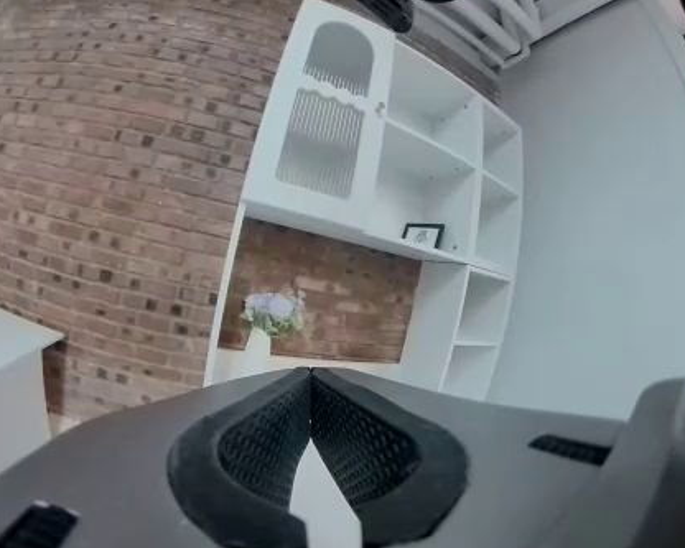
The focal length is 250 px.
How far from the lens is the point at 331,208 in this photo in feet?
1.77

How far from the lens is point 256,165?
465 mm

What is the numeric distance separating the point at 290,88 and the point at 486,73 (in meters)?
1.58

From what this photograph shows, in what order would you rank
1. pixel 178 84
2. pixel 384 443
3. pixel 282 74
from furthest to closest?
pixel 178 84 > pixel 282 74 > pixel 384 443

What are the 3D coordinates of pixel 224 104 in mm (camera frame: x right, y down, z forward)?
(-393, -581, 672)

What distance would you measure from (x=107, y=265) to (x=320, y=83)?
836 mm

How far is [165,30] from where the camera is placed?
1.702 ft

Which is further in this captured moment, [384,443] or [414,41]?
[414,41]

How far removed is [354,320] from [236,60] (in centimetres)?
109.3

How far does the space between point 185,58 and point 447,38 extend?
4.704 feet

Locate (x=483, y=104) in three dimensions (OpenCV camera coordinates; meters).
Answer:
(0.563, -0.628, 0.776)

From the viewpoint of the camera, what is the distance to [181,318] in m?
0.71

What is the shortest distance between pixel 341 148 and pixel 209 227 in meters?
0.48

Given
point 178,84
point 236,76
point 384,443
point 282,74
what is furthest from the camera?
point 236,76

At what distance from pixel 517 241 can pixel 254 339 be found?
39.50 inches

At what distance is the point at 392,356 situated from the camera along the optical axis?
1.07 meters

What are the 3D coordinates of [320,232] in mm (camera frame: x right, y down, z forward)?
(-71, -133, 791)

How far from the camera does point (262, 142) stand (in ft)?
1.52

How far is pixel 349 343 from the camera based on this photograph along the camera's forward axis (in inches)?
38.26

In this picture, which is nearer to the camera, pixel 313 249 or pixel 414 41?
pixel 313 249

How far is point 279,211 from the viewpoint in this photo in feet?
1.75

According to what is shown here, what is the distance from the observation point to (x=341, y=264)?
0.92m
